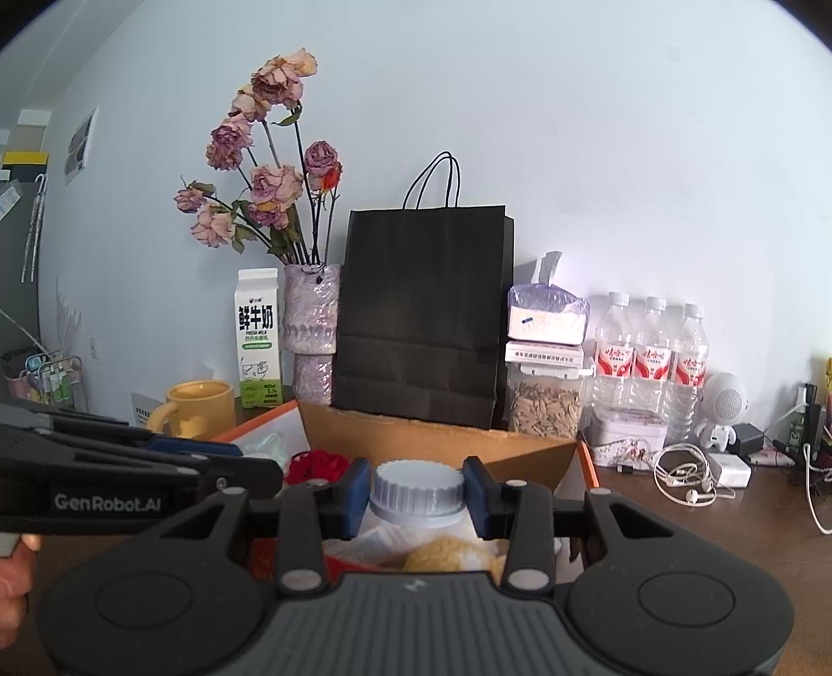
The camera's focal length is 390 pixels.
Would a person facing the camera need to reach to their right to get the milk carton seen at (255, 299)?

yes

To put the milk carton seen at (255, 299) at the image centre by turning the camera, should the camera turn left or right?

left

